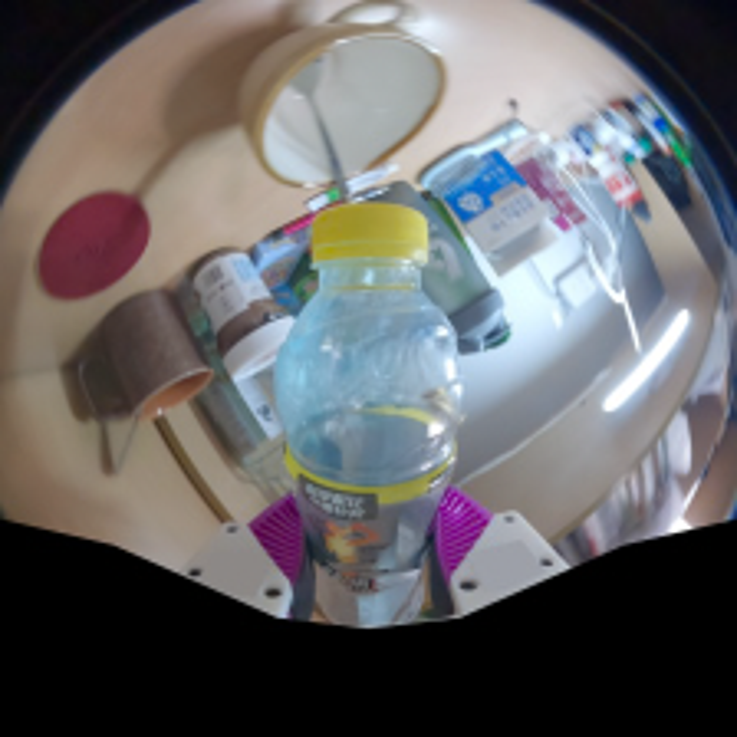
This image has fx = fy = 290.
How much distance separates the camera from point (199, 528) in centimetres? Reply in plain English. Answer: The image puts point (199, 528) at a depth of 23.0 cm.
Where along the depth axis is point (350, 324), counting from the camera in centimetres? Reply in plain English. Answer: The z-distance from the camera to point (350, 324) is 7.3 cm.
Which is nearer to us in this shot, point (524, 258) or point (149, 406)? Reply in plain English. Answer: Of point (524, 258) and point (149, 406), the camera is closer to point (149, 406).
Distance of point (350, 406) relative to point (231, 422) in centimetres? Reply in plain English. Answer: Straight-line distance, point (231, 422) to point (350, 406): 29.5 cm.
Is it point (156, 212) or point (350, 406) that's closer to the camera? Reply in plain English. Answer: Between point (156, 212) and point (350, 406), the one that comes first in depth is point (350, 406).
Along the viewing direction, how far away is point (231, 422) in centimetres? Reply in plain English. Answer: From the lens, point (231, 422) is about 31.3 cm away.
